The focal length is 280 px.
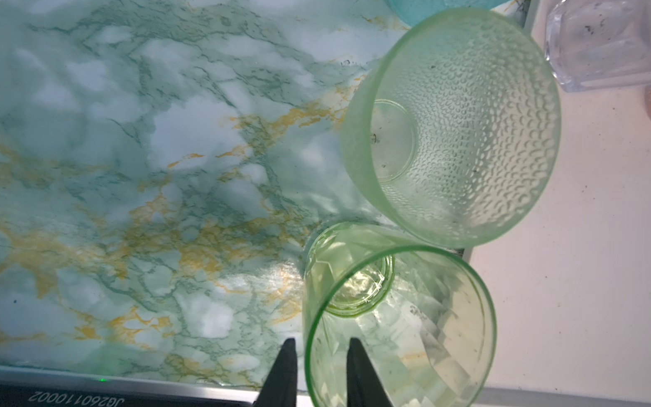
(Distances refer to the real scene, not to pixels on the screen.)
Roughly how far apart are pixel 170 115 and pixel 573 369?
33.1cm

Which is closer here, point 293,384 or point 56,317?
point 293,384

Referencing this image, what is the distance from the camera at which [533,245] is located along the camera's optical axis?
0.655ft

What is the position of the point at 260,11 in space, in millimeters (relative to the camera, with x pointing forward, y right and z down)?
(145, -35, -96)

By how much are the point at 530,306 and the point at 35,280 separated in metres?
0.308

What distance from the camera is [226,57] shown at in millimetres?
146

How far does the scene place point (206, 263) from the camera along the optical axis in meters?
0.161

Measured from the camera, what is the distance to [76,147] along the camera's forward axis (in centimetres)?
13.9

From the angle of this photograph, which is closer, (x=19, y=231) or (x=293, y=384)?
(x=293, y=384)

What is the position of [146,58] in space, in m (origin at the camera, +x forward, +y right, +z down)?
(0.139, -0.092, -0.070)

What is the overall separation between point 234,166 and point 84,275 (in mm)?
97

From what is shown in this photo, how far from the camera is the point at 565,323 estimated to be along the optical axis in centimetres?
21.7

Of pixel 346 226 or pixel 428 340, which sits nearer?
pixel 428 340

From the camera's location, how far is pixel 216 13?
0.464 feet

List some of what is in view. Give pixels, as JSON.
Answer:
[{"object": "green glass", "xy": [400, 341]}]

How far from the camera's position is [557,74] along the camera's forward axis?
179mm

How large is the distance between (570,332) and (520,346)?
0.145ft

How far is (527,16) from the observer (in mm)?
169
